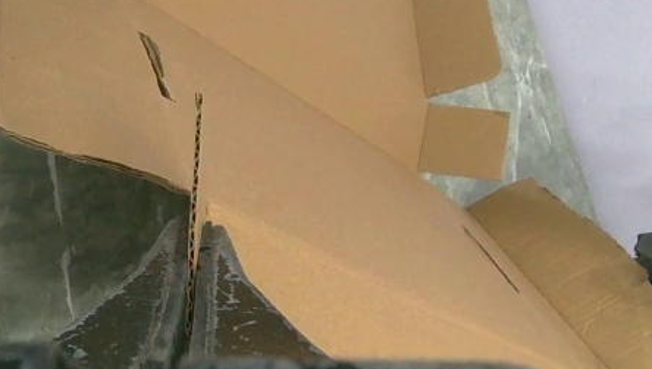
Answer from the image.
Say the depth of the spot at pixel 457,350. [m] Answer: 0.256
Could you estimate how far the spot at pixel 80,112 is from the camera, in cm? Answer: 17.4
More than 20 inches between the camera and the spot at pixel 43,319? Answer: no
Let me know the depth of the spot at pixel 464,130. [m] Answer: 0.465
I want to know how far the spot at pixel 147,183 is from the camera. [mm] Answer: 308
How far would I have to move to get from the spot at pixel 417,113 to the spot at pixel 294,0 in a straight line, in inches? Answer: 5.1
